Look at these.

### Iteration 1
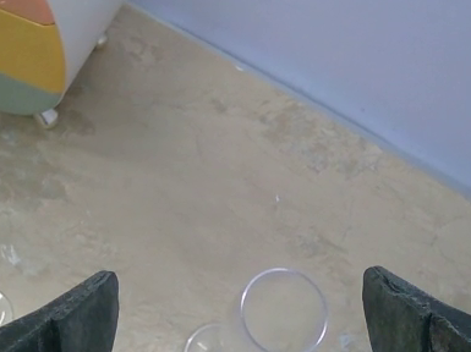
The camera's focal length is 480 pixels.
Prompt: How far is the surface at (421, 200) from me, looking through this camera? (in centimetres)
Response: 60.1 centimetres

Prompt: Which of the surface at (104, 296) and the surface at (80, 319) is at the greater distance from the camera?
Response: the surface at (104, 296)


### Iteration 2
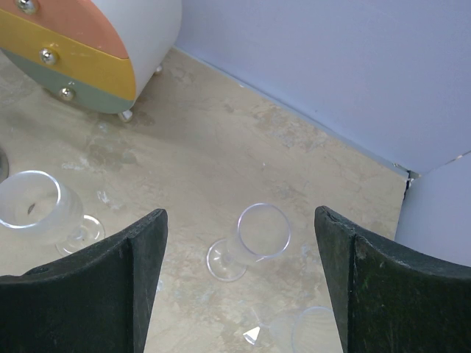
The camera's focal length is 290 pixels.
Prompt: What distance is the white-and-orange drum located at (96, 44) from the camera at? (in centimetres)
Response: 35.4 centimetres


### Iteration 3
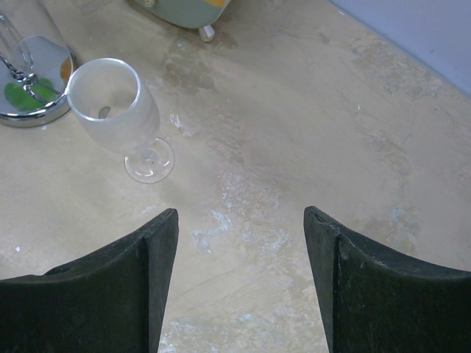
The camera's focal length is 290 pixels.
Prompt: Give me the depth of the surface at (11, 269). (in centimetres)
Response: 35.1 centimetres

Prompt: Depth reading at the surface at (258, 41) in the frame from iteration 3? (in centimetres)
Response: 47.2 centimetres

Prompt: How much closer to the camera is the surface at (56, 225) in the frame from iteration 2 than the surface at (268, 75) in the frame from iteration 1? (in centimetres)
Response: 36.8 centimetres

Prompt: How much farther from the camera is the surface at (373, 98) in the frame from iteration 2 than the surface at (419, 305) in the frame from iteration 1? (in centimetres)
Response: 43.6 centimetres

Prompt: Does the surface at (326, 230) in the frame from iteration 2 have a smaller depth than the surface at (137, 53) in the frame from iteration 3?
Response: yes

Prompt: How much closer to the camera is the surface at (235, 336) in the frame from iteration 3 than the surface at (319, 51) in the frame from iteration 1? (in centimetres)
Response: 24.0 centimetres

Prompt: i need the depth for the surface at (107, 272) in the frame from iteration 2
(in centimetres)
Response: 8.5 centimetres

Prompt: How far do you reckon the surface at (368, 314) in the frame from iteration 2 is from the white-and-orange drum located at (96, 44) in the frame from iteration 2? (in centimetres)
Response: 40.3 centimetres

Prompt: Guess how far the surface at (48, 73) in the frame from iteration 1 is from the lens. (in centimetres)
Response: 41.9 centimetres

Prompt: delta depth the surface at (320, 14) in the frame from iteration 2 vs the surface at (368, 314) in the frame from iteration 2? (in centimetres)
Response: 37.3 centimetres

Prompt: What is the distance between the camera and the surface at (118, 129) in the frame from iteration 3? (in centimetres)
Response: 23.7 centimetres

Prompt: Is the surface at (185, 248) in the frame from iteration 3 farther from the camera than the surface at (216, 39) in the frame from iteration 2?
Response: no

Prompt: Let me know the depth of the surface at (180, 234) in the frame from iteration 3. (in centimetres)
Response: 38.2 centimetres

